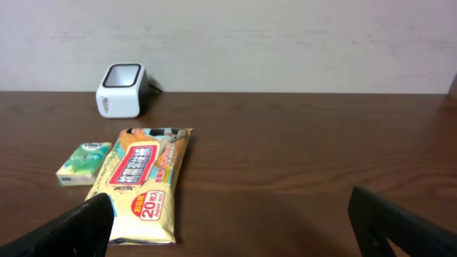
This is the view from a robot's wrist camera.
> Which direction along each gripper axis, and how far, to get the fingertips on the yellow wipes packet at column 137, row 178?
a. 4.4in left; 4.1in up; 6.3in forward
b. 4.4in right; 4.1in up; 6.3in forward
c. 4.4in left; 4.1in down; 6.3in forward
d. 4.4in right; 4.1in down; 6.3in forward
c. 4.4in left; 4.1in down; 6.3in forward
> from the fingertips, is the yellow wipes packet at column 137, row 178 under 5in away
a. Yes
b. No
b. No
